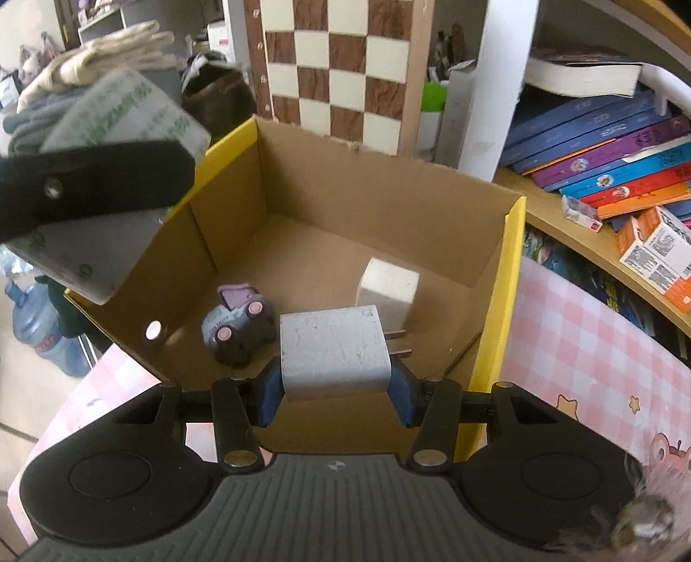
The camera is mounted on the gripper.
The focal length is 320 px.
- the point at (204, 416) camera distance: 85 millimeters
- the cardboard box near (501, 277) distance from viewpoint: 173 millimeters
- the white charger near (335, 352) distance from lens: 125 millimeters
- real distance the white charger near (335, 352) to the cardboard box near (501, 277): 114 millimeters
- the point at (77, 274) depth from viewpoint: 75 millimeters
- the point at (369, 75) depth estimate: 191 millimeters
